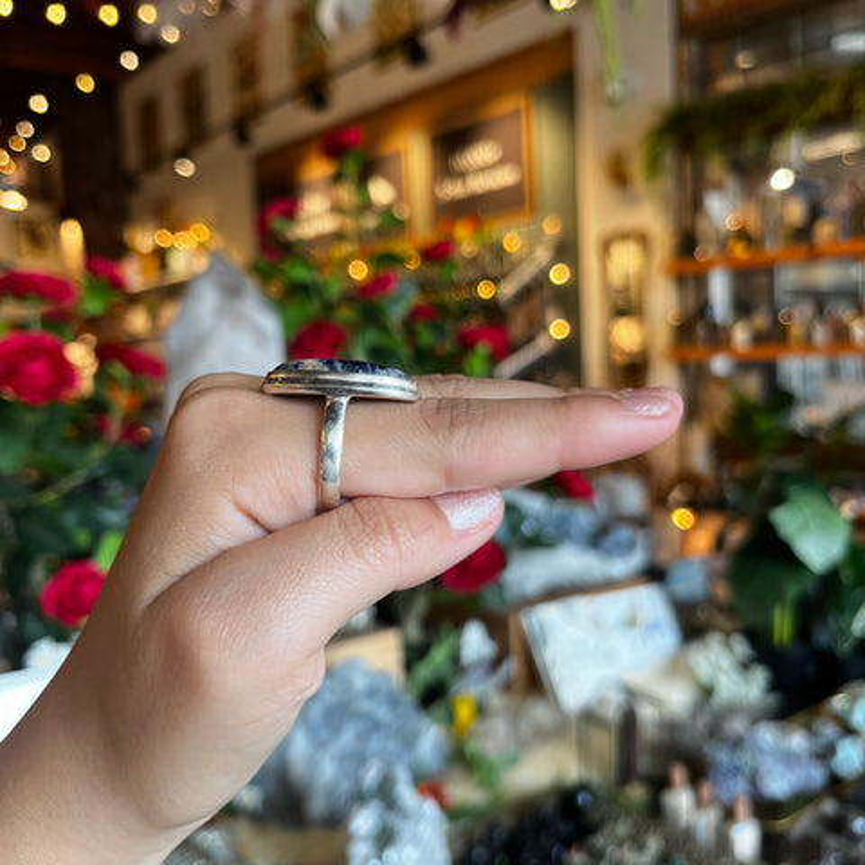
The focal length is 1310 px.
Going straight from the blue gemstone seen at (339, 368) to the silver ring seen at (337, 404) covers 6 mm.
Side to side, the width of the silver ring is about 27 mm.
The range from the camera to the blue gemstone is 232 mm.
